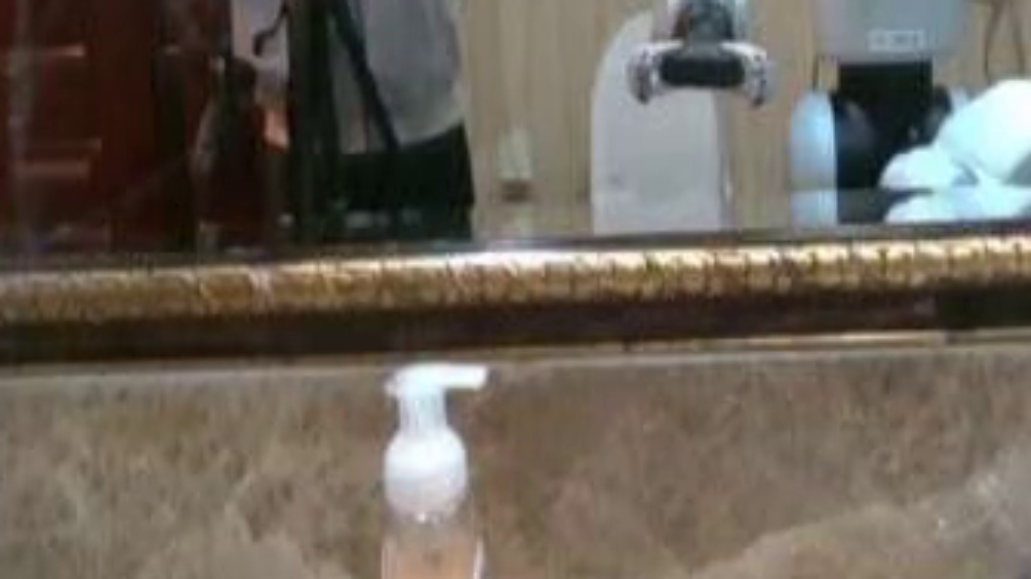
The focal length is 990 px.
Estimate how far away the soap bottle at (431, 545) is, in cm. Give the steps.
Real span ≈ 4.7 cm
Edge pixels: (382, 548), (480, 544)
Span in the image = √((480 − 382)² + (548 − 544)²) = 98 px
Distance from the camera = focal length × real span / span in the image = 990 × 4.7 / 98 = 47.5 cm
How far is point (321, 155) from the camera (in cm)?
148.9
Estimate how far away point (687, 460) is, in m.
0.577
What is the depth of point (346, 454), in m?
0.585
